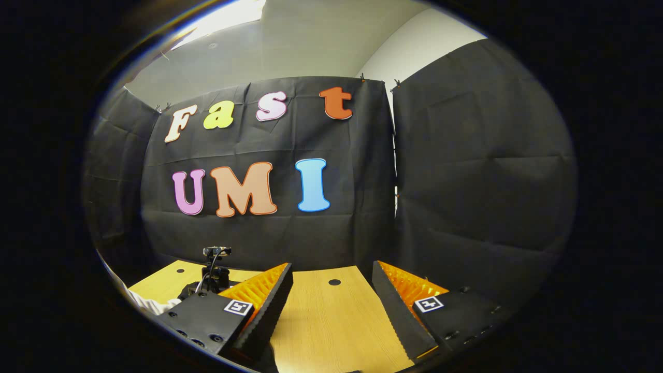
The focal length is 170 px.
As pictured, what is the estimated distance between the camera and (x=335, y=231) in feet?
2.869

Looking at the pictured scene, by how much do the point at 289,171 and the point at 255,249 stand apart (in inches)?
19.66

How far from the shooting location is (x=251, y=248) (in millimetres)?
812

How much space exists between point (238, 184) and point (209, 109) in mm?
691

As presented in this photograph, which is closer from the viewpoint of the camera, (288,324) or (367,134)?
(288,324)

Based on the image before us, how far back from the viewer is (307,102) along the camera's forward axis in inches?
32.74

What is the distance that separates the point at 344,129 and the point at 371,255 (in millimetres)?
841

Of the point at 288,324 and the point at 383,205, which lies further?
the point at 383,205

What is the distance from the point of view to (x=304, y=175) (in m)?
0.866

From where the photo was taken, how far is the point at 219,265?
0.766 metres

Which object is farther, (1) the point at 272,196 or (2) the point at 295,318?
(1) the point at 272,196

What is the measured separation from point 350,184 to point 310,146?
0.318 m

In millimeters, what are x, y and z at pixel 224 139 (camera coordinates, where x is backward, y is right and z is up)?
(-786, -594, 413)

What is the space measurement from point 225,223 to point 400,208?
100.6cm

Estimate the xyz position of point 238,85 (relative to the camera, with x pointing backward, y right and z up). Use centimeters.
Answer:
(-78.5, -62.1, 92.0)

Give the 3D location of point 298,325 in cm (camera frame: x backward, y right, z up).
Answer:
(-36.8, -8.5, -40.6)

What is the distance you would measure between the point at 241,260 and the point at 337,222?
0.579 metres

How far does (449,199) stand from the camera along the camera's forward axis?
2.002ft

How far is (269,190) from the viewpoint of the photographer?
83.4 centimetres

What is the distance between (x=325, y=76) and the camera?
2.718 ft

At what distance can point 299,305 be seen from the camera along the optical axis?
48.1 cm
